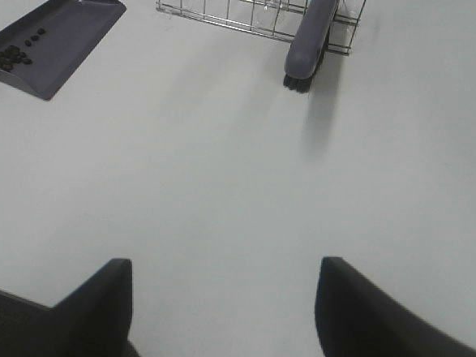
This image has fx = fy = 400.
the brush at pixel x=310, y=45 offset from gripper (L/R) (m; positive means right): 0.09
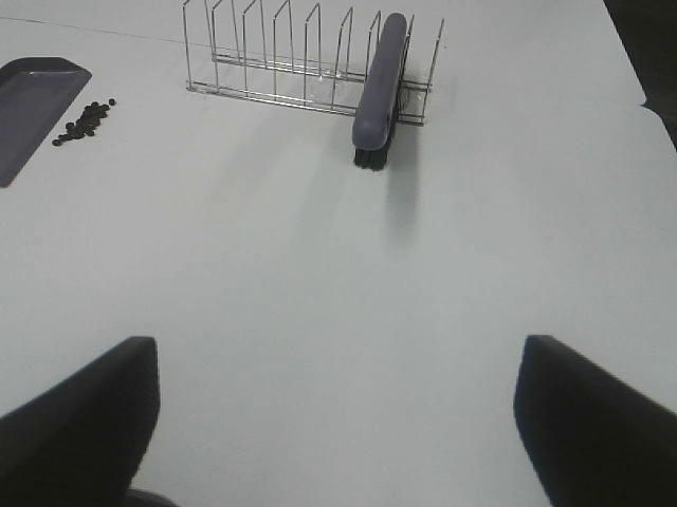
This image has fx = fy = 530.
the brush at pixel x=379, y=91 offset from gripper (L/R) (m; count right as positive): 0.05
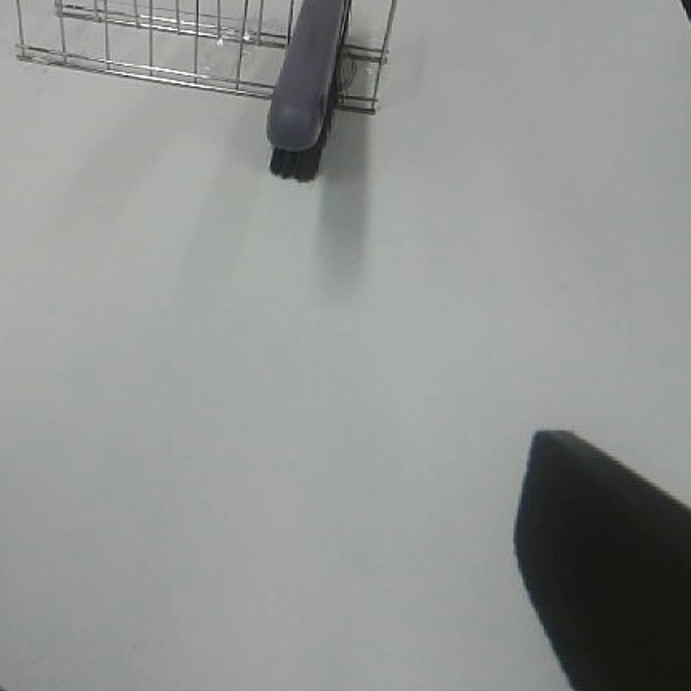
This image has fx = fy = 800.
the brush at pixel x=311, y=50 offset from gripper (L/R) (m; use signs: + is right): 0.05
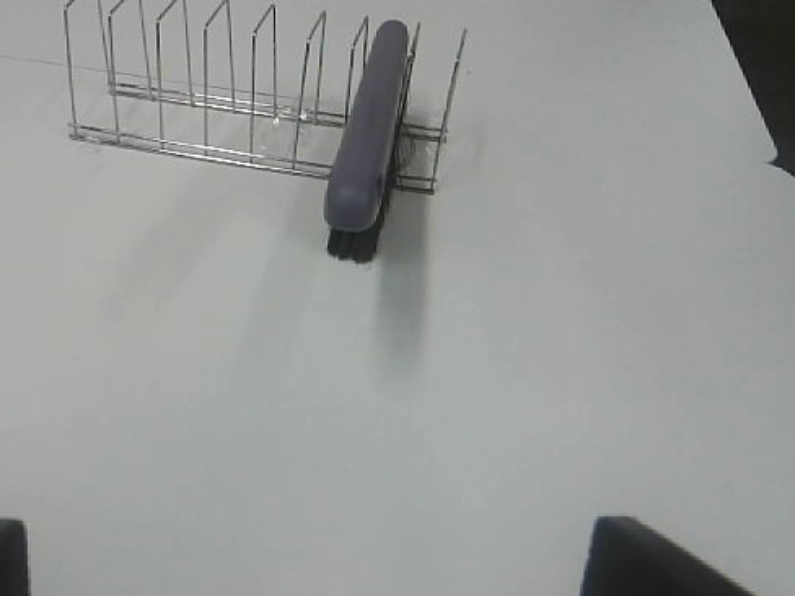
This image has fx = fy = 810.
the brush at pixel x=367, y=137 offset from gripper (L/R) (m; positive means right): 0.04
